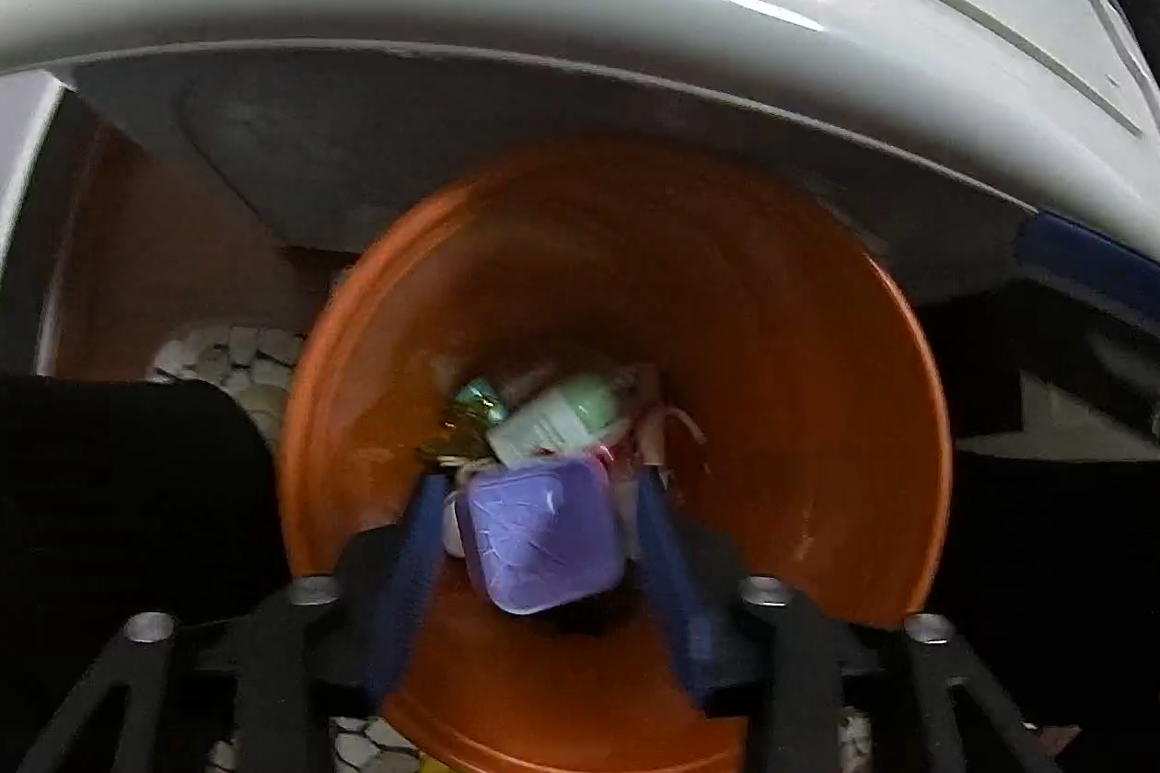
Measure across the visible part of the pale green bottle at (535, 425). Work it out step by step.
True span: about 9.1 cm
Edge pixels: (487, 437), (622, 404)
Span in pixels = sqrt((622 - 487)^2 + (437 - 404)^2) = 139 px
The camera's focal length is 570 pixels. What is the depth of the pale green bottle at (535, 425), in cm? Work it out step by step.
Depth = focal length * true span / span in pixels = 570 * 9.1 / 139 = 37.3 cm
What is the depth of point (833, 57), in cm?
11.4
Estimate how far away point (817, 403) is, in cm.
25.7
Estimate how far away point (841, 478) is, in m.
0.242
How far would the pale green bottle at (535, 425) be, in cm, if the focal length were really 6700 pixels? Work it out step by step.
Depth = focal length * true span / span in pixels = 6700 * 9.1 / 139 = 438.6 cm
